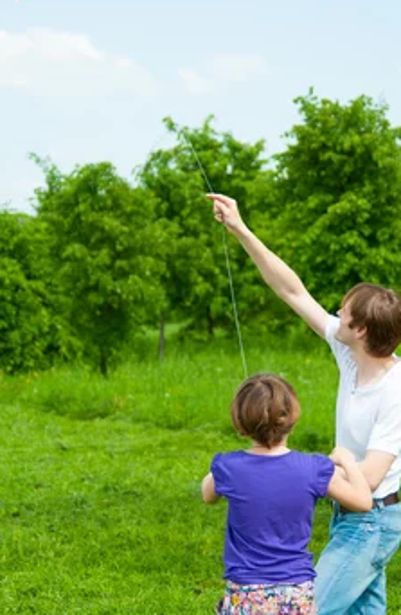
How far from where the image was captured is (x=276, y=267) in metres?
5.23

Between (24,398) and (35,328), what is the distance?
694 centimetres

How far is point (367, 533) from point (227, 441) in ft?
34.2

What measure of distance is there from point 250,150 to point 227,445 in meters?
19.3

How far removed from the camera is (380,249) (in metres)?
27.2

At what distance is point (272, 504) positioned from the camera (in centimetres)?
419

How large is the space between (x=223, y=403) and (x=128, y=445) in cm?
278

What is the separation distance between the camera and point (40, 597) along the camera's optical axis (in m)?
7.97

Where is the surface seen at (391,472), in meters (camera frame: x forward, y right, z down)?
(4.66, 0.73, 0.63)

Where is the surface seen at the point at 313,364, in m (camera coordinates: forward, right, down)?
(24.79, 2.31, 1.16)

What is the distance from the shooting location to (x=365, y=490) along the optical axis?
4.36 metres

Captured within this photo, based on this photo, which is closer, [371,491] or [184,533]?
[371,491]

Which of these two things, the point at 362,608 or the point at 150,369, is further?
the point at 150,369

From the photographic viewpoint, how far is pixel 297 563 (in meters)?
4.26

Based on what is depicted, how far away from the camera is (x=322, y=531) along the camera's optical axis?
10.2 metres

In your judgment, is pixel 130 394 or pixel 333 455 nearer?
pixel 333 455

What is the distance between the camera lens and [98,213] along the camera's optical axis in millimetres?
21922

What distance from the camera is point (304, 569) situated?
4.29 m

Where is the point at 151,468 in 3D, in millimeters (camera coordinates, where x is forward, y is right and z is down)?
(12907, -516, 1711)

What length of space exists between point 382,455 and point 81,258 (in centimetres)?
1745

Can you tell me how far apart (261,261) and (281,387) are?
1212 millimetres

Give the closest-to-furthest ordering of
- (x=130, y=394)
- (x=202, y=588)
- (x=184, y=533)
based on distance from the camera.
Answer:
(x=202, y=588) < (x=184, y=533) < (x=130, y=394)

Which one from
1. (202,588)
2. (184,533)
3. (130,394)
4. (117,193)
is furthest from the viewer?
(117,193)
